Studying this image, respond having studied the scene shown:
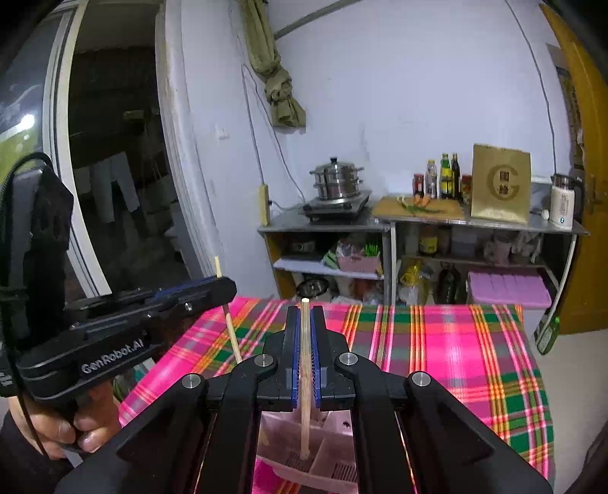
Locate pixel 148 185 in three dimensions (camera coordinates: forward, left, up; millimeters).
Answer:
(2275, 1850, 836)

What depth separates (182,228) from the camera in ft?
5.620

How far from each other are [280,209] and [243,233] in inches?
13.67

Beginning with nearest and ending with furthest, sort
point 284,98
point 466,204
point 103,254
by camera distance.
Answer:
1. point 466,204
2. point 284,98
3. point 103,254

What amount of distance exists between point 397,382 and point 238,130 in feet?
4.421

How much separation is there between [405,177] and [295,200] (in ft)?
2.539

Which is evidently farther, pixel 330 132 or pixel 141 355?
pixel 330 132

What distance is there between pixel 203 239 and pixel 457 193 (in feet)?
4.671

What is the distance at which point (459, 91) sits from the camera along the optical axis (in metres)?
0.854

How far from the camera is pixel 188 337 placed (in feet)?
1.676

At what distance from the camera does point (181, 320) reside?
0.114m

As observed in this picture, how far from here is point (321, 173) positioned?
47.10 inches

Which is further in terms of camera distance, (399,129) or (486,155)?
(399,129)

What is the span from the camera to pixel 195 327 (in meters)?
0.546

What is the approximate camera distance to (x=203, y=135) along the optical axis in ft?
3.169

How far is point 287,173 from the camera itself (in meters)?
1.514

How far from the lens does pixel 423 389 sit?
0.062 meters

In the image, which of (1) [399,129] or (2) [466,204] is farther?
(1) [399,129]

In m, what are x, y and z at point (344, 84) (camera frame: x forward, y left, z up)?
(1.167, -0.261, 1.069)

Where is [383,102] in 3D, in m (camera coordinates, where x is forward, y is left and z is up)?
(1.120, -0.486, 0.908)

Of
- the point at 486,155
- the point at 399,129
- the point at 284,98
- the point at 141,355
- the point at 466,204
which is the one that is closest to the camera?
the point at 141,355

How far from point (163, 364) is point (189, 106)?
1078 millimetres

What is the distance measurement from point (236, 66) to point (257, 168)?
67.8cm
